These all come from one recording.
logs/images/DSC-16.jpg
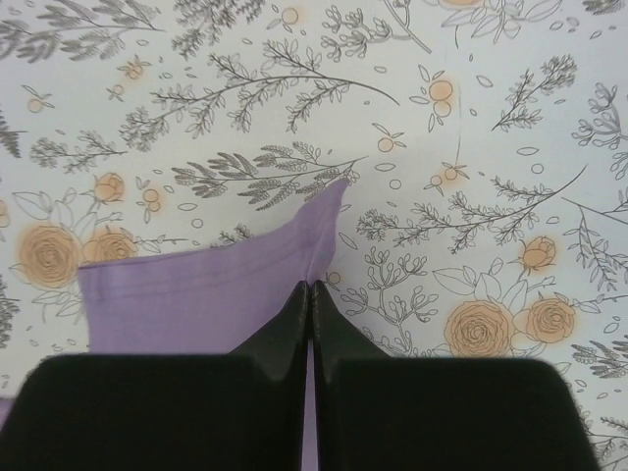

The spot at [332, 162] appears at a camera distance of 22 cm.
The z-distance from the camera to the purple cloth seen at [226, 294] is 23 cm.
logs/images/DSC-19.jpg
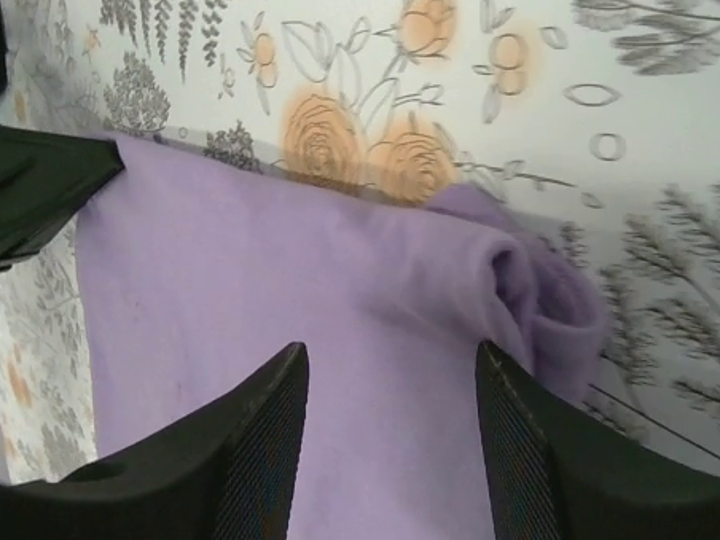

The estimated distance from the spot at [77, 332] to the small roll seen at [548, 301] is 38 cm.
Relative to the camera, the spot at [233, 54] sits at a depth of 22 cm.
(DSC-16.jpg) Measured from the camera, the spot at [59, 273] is 23 cm away.
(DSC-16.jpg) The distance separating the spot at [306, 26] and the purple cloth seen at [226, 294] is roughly 16 cm.
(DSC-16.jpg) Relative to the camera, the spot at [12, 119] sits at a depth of 23 cm.
